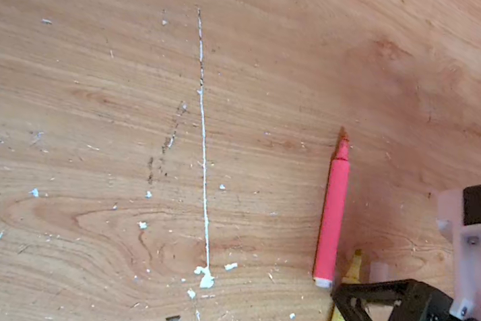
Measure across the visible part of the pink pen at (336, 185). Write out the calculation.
True span ≈ 12.4 cm
Opposite edges: (321, 287), (345, 131)
Span in pixels = √((345 − 321)² + (287 − 131)²) = 158 px
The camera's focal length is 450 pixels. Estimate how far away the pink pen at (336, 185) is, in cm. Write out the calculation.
Distance = focal length × true span ÷ span in pixels = 450 × 12.4 ÷ 158 = 35.3 cm
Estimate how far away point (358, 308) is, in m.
0.359
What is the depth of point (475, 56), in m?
0.544
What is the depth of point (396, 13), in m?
0.456
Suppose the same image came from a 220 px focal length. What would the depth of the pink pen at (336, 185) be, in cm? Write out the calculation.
Distance = focal length × true span ÷ span in pixels = 220 × 12.4 ÷ 158 = 17.3 cm
